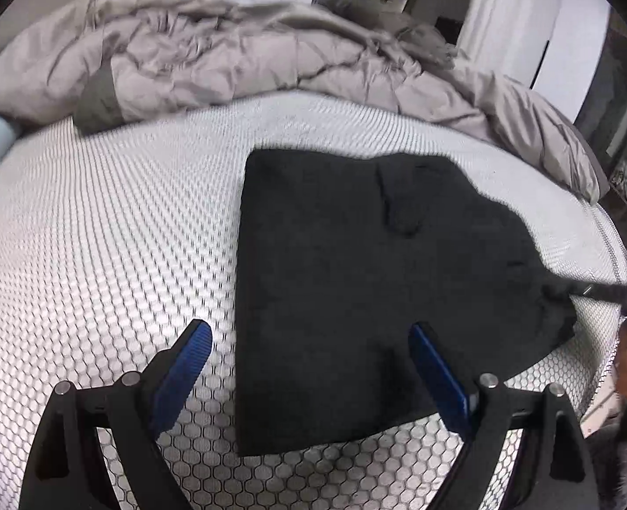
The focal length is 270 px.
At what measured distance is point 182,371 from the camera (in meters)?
0.090

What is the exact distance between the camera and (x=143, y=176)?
0.900 ft

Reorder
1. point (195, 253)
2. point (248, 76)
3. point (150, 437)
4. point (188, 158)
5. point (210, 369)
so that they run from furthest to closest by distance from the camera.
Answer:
point (248, 76), point (188, 158), point (195, 253), point (210, 369), point (150, 437)

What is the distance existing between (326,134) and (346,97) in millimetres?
242

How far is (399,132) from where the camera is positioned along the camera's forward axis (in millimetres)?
495

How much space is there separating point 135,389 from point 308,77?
68.5 centimetres

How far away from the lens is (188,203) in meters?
0.258

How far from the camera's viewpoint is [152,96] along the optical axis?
0.358m

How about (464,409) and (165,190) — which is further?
(165,190)

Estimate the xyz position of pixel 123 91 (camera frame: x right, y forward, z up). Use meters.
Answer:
(-0.327, 0.322, 0.284)

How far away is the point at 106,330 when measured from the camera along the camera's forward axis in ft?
0.509

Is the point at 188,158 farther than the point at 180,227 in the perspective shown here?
Yes

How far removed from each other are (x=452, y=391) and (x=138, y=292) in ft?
0.703

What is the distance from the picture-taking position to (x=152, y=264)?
7.96 inches

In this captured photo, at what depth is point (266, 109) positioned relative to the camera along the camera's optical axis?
0.460 meters

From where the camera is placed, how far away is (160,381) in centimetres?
7.7

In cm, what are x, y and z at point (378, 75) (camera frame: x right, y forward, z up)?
(17.3, 58.7, 46.9)

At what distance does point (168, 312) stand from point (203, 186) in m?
0.156

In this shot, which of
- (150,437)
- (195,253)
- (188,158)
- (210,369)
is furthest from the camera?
(188,158)

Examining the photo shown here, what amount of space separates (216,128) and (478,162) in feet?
1.718

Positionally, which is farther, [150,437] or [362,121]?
[362,121]

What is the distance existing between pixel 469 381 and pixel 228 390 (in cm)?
13.9

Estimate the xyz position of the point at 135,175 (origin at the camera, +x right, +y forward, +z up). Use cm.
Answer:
(-21.7, 27.3, 9.7)
